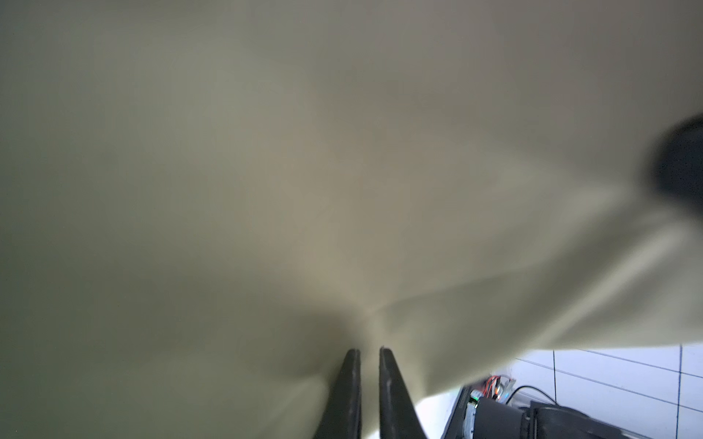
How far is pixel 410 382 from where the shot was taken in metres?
0.13

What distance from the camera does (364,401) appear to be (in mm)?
93

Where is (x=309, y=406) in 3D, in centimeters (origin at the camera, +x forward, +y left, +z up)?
(9.4, 2.0, -6.6)

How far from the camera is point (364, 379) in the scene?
9.9cm

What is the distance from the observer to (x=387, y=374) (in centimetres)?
7.9

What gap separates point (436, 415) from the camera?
265 mm

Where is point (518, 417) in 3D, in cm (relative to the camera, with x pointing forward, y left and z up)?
(28.8, -18.3, -21.7)

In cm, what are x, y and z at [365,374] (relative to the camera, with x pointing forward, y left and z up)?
(10.1, -0.2, -5.9)

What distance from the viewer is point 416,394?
135 millimetres

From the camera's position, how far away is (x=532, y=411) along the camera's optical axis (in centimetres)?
28.1

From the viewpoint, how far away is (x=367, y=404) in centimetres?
9.3

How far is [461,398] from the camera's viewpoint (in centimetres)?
31.3
